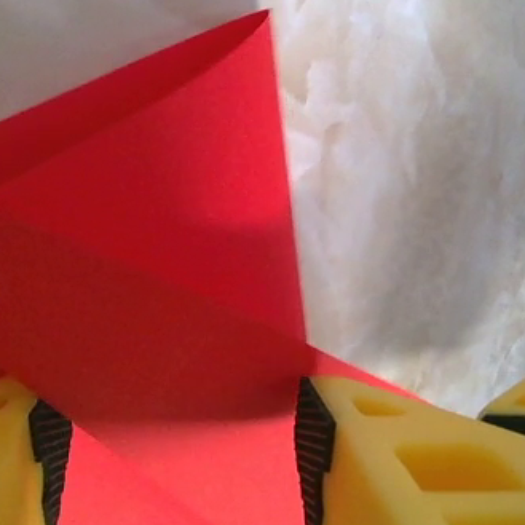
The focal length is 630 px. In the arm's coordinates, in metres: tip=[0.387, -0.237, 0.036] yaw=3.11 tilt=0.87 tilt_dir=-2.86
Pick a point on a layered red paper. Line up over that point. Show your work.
Layered red paper: at (166, 221)
Where the gripper would land: (184, 403)
Gap right in the picture ≈ 0.015 m (as if seen from straight overhead; perspective puts the point's pixel left of the landing spot)
Gap up in the picture ≈ 0.021 m
Picture right, in the arm's axes = (cos(yaw), sin(yaw)) = (cos(3.11), sin(3.11)) = (-1.000, 0.032)
Picture up, in the arm's axes = (-sin(yaw), cos(yaw)) = (-0.032, -1.000)
Move = gap right × picture right + gap up × picture up = 0.015 × (-1.000, 0.032) + 0.021 × (-0.032, -1.000) = (-0.016, -0.021) m
Goal = tip + move = (0.387, -0.237) + (-0.016, -0.021) = (0.371, -0.258) m
Distance to move = √((-0.016)² + (-0.021)²) = 0.026 m
Lined up before the move (within 0.02 m)? 0.026 ≥ 0.02, so no
